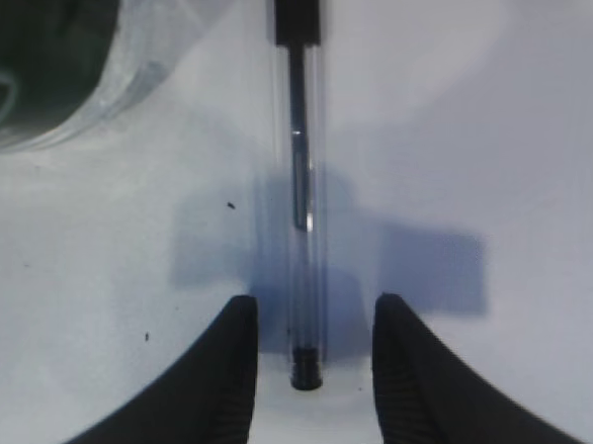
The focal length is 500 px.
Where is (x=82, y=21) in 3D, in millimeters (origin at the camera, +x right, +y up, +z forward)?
(-33, 31, 76)

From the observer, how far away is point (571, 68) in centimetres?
11.7

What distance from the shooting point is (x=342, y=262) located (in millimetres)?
127

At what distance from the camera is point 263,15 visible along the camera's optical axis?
0.382ft

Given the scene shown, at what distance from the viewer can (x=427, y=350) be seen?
0.299ft

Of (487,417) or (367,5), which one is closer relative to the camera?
(487,417)

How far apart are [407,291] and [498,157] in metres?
0.040

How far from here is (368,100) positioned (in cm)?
11.9

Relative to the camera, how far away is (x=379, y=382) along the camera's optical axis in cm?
10.9

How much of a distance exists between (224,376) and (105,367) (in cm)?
6.1

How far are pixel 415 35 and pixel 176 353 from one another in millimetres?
99

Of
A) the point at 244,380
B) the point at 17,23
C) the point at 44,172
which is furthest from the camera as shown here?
the point at 44,172

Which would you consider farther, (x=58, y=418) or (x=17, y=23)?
(x=58, y=418)

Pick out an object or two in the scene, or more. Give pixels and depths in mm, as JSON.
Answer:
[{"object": "table", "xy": [507, 125], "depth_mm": 120}]

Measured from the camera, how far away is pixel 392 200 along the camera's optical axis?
124 mm

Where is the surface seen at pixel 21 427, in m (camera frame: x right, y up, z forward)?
(-0.072, -0.054, 0.136)

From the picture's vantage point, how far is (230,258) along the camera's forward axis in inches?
5.00

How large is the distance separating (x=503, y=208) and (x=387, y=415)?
0.057 m
